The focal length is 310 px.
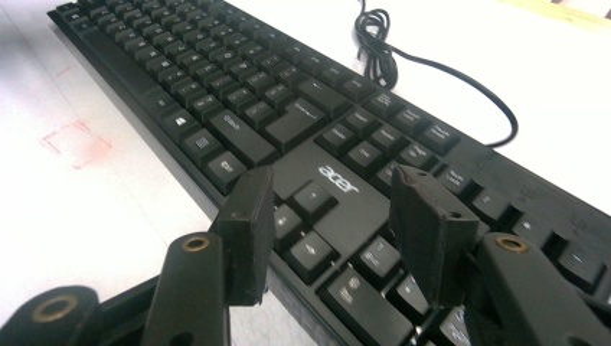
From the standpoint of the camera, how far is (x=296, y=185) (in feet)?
0.52

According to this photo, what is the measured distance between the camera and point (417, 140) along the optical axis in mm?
174

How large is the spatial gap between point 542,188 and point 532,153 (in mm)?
53

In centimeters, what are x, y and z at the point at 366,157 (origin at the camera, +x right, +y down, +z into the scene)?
(3.2, -0.8, 16.2)

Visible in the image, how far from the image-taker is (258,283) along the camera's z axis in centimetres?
7.6

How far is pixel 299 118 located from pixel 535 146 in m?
0.15

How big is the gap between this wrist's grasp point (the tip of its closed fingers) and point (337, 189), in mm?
43

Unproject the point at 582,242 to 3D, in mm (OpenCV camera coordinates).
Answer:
(120, 30, 134)

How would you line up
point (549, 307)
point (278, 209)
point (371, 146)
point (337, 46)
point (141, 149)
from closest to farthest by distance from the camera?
point (549, 307) < point (278, 209) < point (371, 146) < point (141, 149) < point (337, 46)

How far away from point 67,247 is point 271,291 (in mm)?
105

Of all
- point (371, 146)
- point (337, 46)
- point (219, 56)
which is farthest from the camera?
point (337, 46)

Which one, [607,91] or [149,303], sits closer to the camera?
[149,303]

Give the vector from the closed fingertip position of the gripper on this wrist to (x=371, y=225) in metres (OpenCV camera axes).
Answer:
(0.021, 0.018, 0.030)

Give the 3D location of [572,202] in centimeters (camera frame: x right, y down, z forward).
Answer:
(12.7, 1.4, 14.7)

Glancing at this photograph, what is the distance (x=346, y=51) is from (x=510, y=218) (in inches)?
7.33

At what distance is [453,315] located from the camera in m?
0.12

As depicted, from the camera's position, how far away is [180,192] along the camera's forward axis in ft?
0.57

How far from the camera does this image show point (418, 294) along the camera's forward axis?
0.393ft

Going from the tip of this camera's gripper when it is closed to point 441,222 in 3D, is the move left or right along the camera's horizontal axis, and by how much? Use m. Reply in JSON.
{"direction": "right", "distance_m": 0.021}

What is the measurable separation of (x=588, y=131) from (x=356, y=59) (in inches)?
6.62

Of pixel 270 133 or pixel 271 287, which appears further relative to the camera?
pixel 270 133

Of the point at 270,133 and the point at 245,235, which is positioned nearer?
the point at 245,235

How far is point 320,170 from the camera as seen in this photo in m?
0.16

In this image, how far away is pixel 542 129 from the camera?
207 mm

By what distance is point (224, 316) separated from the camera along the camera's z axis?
5.1 centimetres

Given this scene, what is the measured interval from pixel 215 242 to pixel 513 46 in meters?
0.32

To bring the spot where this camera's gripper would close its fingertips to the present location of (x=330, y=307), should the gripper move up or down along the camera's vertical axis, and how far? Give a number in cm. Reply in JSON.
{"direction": "down", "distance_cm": 4.6}
